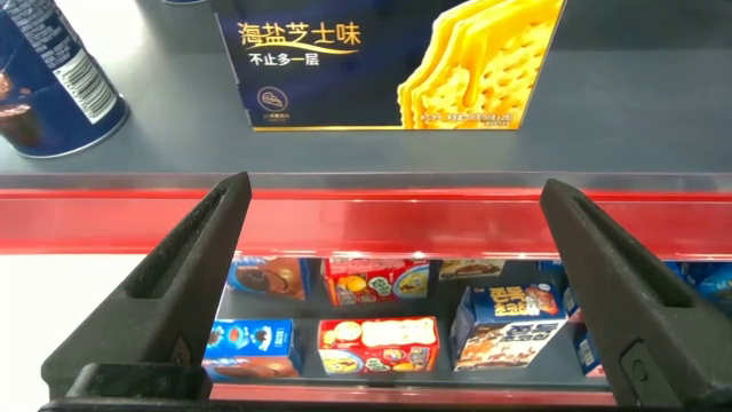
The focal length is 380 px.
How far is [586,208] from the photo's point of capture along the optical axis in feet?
0.351

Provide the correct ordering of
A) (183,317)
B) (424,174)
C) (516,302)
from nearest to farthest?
(183,317), (424,174), (516,302)

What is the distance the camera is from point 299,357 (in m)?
0.489

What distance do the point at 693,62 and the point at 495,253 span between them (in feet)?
0.677

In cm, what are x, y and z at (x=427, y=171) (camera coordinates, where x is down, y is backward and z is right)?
(-2.1, -20.0, 3.3)

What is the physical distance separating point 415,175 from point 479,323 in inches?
10.40

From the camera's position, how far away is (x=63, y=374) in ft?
0.203

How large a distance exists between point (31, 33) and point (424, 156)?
20.5 cm

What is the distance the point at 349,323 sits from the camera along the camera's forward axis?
0.470m

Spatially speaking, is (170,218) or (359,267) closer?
(170,218)

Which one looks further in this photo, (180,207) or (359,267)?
(359,267)

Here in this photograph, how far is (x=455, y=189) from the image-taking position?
0.667 ft

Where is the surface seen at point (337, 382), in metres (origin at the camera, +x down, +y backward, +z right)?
(0.230, -0.498, -0.038)

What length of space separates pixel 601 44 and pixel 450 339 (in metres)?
0.396

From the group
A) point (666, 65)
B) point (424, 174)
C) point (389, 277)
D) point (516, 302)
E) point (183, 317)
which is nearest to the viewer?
point (183, 317)

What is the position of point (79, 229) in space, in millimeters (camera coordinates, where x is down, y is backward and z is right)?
(11, -212, -165)

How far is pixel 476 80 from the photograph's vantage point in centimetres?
19.2

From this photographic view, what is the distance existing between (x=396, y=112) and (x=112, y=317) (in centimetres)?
17.0

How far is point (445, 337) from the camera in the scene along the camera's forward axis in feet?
1.732

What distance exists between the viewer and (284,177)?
0.667 feet

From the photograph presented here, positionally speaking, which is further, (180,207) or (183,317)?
(180,207)

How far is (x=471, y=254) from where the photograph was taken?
0.696ft

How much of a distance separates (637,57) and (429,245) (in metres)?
0.212
